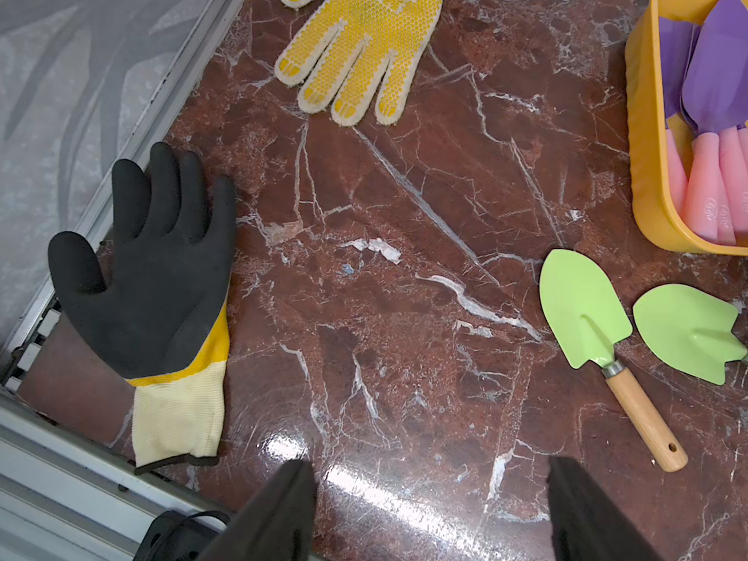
which one closer to gripper, the black glove @ <157, 265> or the yellow dotted glove @ <364, 21>? Nearer: the black glove
